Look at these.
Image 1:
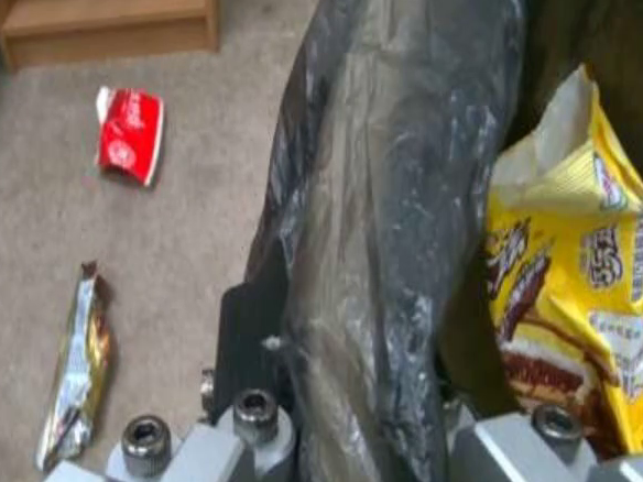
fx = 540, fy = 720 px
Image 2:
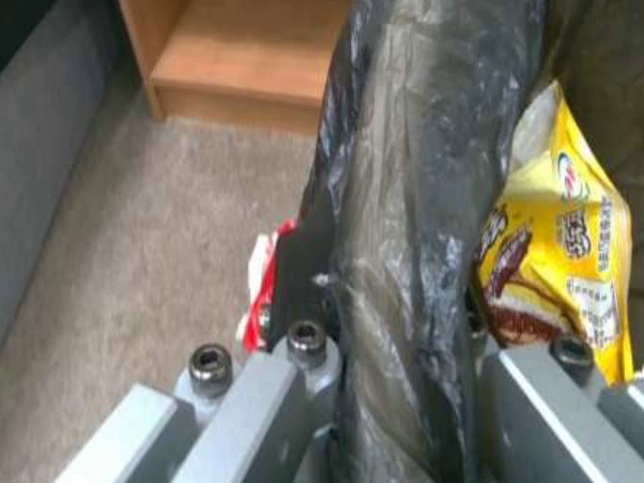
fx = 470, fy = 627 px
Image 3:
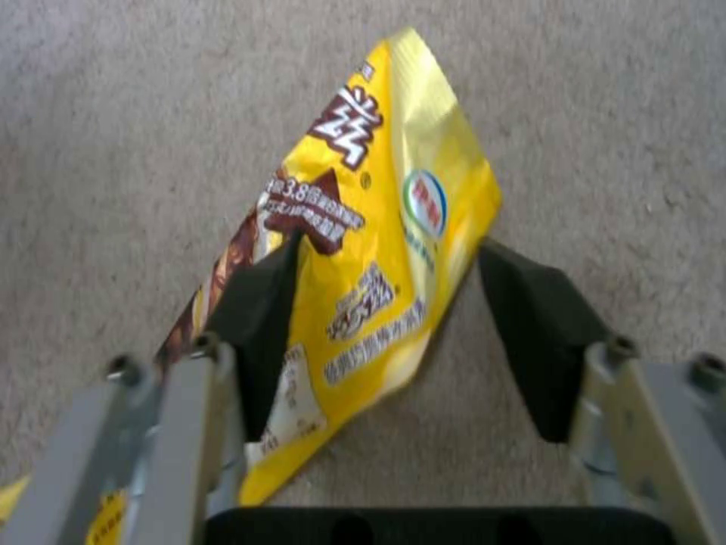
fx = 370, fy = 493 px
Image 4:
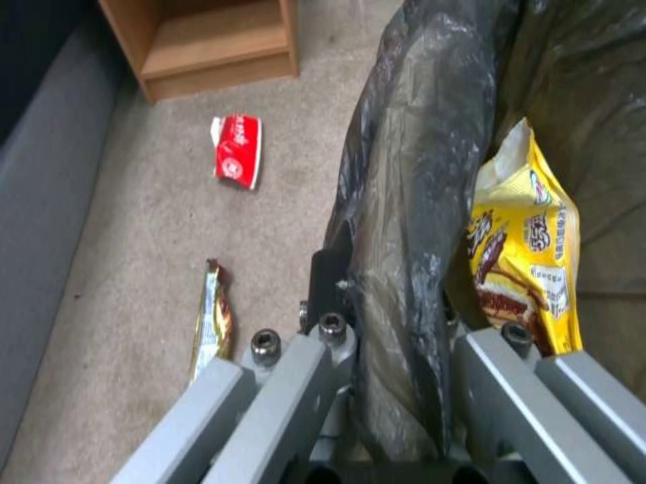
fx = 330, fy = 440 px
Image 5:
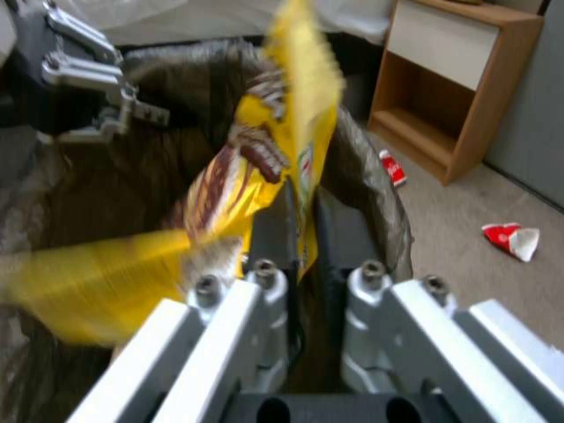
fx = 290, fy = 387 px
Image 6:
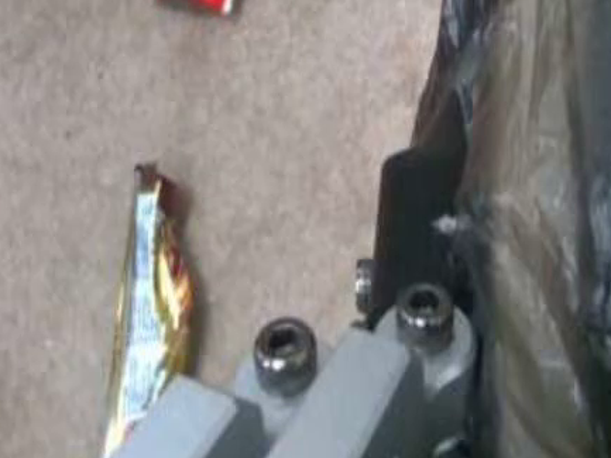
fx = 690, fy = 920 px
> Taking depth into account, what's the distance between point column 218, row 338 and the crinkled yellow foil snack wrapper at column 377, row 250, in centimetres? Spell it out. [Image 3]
six centimetres
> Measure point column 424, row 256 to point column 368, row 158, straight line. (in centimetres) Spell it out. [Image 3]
three centimetres
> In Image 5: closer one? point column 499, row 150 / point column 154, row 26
point column 154, row 26
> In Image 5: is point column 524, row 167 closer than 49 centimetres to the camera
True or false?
false
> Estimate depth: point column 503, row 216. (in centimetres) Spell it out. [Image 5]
one hundred one centimetres
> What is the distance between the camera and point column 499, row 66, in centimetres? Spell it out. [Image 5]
ninety-two centimetres
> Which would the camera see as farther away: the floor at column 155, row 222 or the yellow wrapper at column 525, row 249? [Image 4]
the floor
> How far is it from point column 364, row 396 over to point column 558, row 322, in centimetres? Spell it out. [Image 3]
six centimetres
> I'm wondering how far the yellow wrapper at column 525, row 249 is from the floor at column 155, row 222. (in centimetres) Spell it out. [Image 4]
sixty-nine centimetres
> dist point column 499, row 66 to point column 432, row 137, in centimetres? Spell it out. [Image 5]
thirty-two centimetres
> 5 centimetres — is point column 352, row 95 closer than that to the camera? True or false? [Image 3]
false
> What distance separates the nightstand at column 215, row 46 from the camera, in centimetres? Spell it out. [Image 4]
eighty-six centimetres
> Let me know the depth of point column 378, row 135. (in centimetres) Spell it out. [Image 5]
one hundred thirty centimetres
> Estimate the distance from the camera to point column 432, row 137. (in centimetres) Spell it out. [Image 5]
one hundred twenty-one centimetres
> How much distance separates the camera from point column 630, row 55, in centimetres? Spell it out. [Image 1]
twenty-three centimetres
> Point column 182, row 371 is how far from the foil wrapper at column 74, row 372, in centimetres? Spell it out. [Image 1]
thirteen centimetres
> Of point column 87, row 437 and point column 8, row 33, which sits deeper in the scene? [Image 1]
point column 8, row 33
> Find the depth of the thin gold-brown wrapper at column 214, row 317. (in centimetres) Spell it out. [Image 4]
fifty-six centimetres
